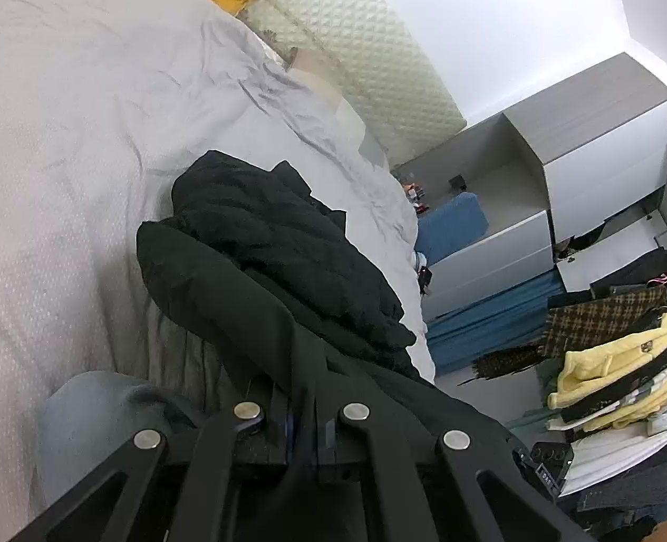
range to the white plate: Not in view.
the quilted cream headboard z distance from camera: 119.1 cm.
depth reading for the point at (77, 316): 26.2 cm.
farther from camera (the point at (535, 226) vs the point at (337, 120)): The point at (535, 226).
